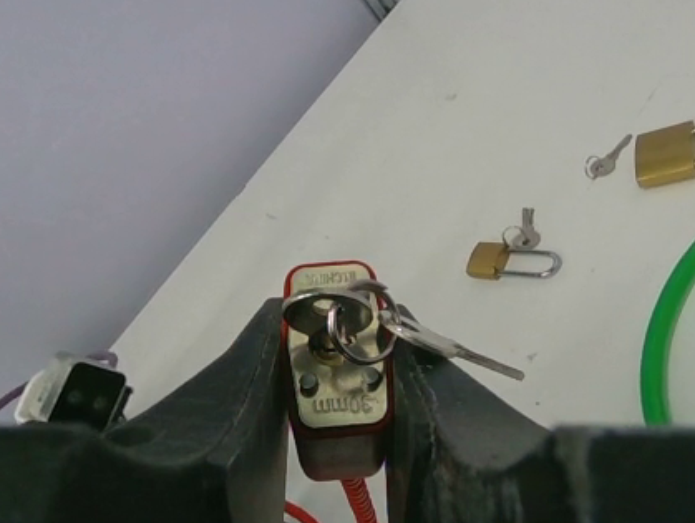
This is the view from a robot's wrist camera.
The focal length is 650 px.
1. Please give distance of the surface at <451, 337> from the surface at <156, 213>. Measure in inches. Return JSON.
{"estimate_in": 22.0}
2. The surface at <87, 0> vs the surface at <503, 53>, which is nearer the lens? Return JSON.
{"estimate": "surface at <503, 53>"}
3. How far off is the surface at <204, 83> from the surface at <70, 24> (inches)? Return JSON.
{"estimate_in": 7.4}
